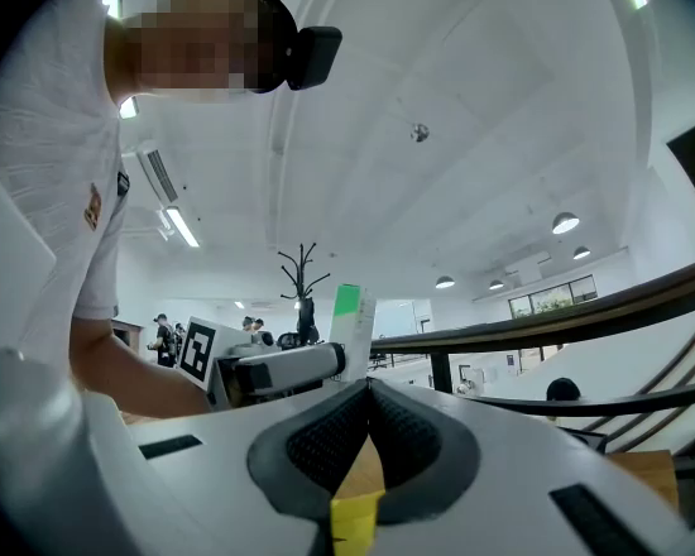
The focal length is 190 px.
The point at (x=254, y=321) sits 4.71 m from the camera.
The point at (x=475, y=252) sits 6.07 m from the camera.
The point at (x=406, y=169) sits 3.35 m from the camera.
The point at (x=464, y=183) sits 3.55 m from the camera.
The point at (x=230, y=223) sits 4.20 m from the camera.
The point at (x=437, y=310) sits 6.68 m from the camera.
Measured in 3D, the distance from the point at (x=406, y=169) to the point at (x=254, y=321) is 5.01 m.
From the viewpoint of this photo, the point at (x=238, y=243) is 4.99 m away.
